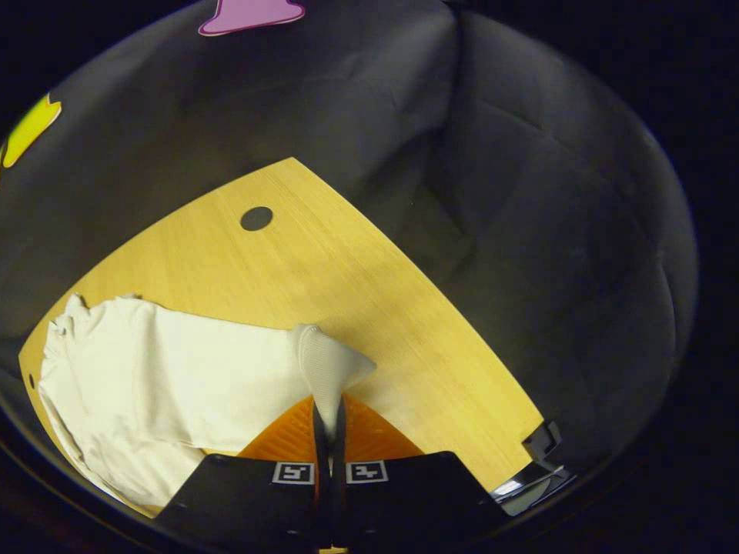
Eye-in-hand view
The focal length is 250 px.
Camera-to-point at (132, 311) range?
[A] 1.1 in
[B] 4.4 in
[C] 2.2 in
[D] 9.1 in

[D] 9.1 in

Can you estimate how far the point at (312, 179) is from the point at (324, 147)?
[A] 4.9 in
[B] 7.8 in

[A] 4.9 in

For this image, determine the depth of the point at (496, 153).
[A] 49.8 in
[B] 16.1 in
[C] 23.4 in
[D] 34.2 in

[B] 16.1 in

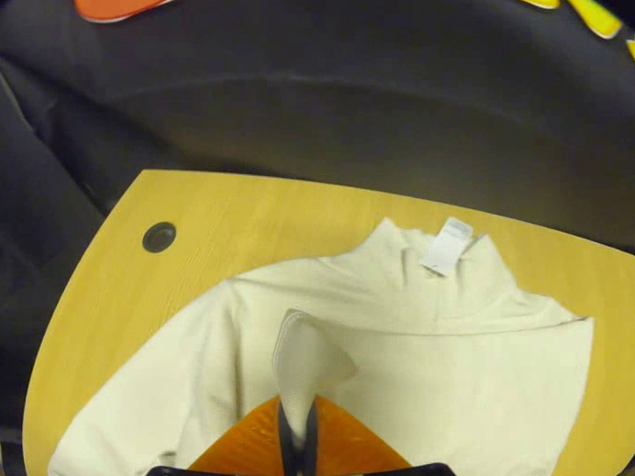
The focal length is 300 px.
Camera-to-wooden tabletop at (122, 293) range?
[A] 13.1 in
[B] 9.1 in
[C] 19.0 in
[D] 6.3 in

[A] 13.1 in

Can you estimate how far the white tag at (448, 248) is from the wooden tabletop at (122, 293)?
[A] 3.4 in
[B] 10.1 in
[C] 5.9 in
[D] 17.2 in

[D] 17.2 in

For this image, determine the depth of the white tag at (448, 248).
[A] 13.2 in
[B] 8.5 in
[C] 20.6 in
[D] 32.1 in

[A] 13.2 in

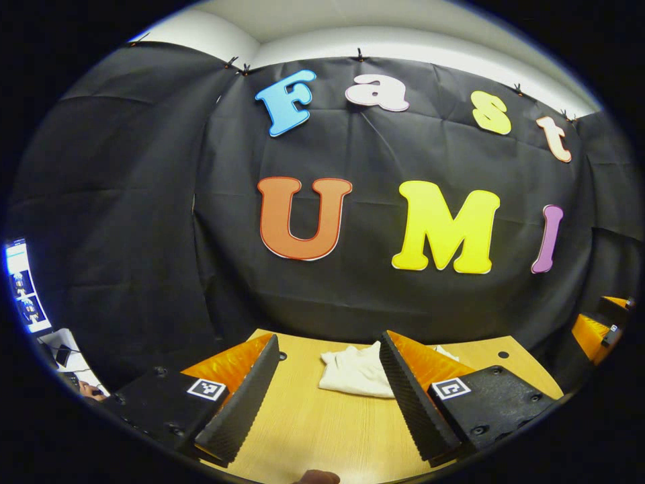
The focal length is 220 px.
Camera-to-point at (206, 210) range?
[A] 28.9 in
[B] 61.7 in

[A] 28.9 in

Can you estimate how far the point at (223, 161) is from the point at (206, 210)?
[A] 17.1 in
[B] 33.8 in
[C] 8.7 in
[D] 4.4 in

[C] 8.7 in

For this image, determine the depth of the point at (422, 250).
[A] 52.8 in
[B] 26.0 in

[B] 26.0 in

